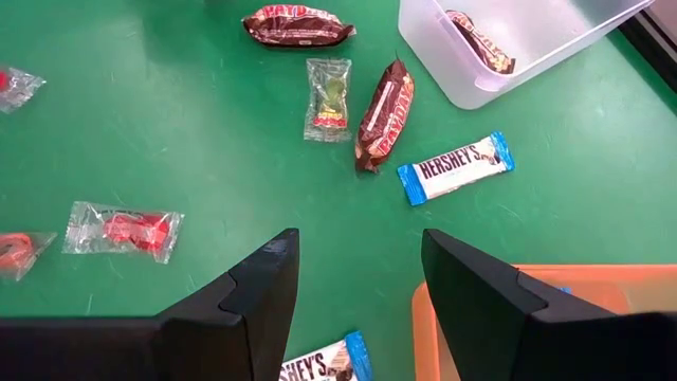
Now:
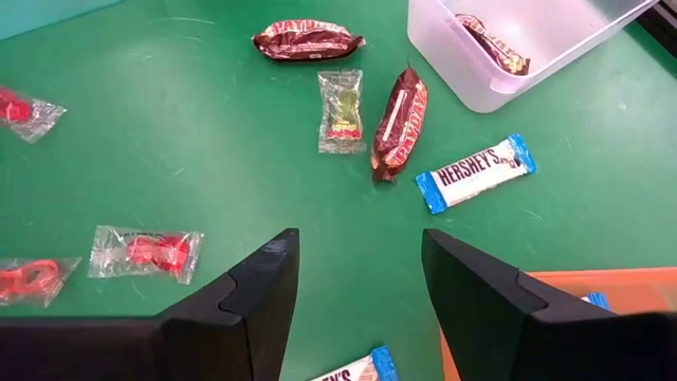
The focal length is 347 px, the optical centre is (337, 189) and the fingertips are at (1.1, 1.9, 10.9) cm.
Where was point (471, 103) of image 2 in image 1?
[456, 98]
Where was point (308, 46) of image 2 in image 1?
[298, 32]
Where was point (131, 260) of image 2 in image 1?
[108, 238]
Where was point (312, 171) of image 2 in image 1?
[296, 158]
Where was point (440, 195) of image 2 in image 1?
[421, 187]
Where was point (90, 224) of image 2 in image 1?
[67, 199]
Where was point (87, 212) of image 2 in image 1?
[64, 187]
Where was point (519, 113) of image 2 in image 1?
[502, 112]
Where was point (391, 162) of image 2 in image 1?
[374, 152]
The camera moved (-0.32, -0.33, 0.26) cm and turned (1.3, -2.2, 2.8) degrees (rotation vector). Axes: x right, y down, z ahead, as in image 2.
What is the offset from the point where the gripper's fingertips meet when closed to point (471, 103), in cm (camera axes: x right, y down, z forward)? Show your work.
In image 1: (456, 98)
Lens distortion: small
With the camera's turn undone = (456, 98) rotated by (-1.3, 2.2, -2.8) degrees = (466, 99)
Parallax in x = 466 - 471 = -5 px, too small to triangulate
Estimated depth ≈ 28.1 cm
Right of the camera = (x - centre x) · depth / focal length = (471 - 337) · 28.1 / 347 = 10.9 cm
Down from the camera = (y - centre y) · depth / focal length = (103 - 189) · 28.1 / 347 = -7.0 cm
Offset = (right, down, depth) - fingertips = (10.9, -7.0, 28.1) - (1.1, 1.9, 10.9) = (9.8, -8.9, 17.2) cm
Between the fingers? no
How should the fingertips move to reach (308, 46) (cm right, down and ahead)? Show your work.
In image 1: (298, 32)
Lens distortion: small
With the camera's turn undone = (298, 32) rotated by (-1.3, 2.2, -2.8) degrees = (304, 44)
Parallax in x = 304 - 308 = -4 px, too small to triangulate
Estimated depth ≈ 28.5 cm
Right of the camera = (x - centre x) · depth / focal length = (308 - 337) · 28.5 / 347 = -2.4 cm
Down from the camera = (y - centre y) · depth / focal length = (46 - 189) · 28.5 / 347 = -11.7 cm
Offset = (right, down, depth) - fingertips = (-2.4, -11.7, 28.5) - (1.1, 1.9, 10.9) = (-3.5, -13.6, 17.6) cm
Between the fingers? no
